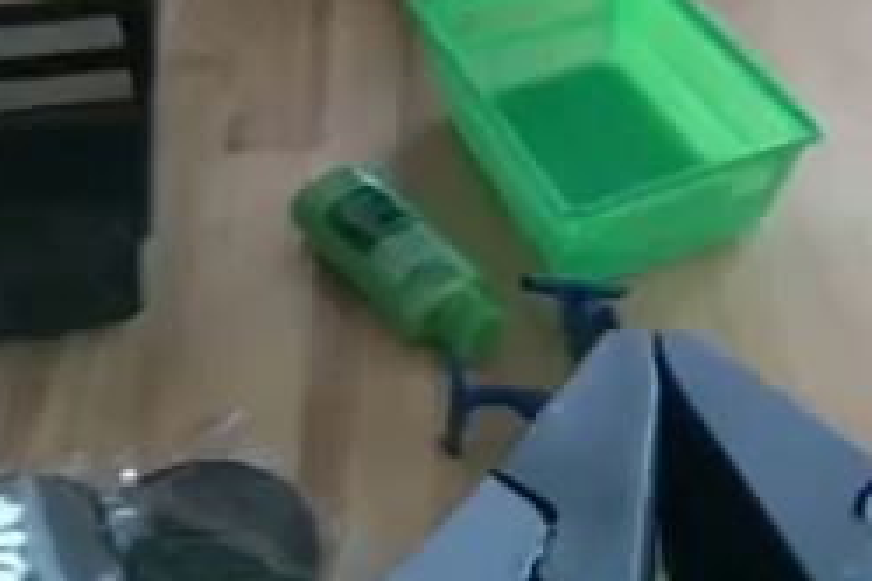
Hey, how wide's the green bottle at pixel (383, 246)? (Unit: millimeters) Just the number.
34

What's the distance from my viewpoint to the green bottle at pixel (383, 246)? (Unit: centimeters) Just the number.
41.1

